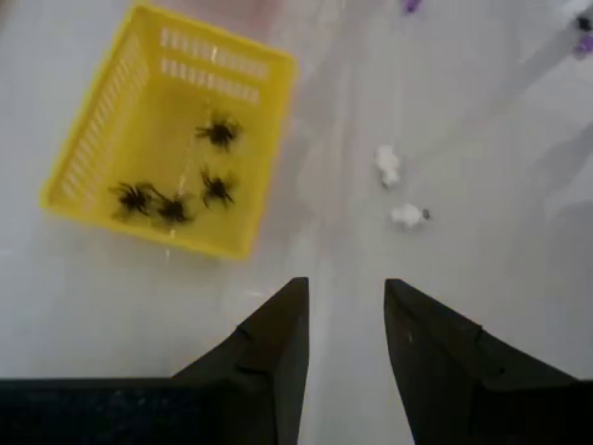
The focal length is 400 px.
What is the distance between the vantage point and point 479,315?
32.0cm

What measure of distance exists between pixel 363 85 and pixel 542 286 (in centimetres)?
24.1

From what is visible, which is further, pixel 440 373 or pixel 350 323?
pixel 350 323

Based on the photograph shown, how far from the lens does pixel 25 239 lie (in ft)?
0.834

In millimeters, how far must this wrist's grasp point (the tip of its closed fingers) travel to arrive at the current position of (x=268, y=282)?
180

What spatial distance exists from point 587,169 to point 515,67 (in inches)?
5.26

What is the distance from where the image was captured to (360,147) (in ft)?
1.115

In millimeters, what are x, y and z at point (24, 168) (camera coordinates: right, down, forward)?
(-178, -35, 267)

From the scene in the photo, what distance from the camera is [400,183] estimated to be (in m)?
0.339

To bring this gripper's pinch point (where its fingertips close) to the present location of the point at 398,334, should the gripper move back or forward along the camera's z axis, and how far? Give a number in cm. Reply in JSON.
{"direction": "back", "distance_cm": 1.8}

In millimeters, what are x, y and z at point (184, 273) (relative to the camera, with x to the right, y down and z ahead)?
(-75, 34, 272)

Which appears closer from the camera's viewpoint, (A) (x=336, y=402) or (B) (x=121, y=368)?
(B) (x=121, y=368)

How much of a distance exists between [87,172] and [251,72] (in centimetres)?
13.1

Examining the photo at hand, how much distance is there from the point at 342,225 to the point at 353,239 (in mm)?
14

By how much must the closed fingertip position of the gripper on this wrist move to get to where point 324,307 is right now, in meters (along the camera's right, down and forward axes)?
(0.006, 0.041, 0.180)

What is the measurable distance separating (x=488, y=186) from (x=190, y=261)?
272 mm

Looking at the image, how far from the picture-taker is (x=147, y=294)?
262mm

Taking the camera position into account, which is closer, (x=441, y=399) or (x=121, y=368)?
(x=441, y=399)

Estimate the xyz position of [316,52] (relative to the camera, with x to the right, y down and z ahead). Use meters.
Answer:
(0.019, -0.153, 0.360)

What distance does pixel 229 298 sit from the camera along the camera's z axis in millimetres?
274

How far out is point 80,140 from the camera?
23.1 centimetres

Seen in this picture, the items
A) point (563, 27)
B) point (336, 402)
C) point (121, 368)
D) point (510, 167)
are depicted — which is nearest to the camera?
point (121, 368)

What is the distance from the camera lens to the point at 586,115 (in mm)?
433

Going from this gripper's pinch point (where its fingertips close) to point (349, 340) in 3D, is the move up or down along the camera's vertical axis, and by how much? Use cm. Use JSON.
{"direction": "down", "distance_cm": 6.5}

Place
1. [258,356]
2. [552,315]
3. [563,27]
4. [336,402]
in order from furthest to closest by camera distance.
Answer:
[563,27] → [552,315] → [336,402] → [258,356]

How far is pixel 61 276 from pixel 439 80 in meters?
0.361

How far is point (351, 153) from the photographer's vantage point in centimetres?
33.6
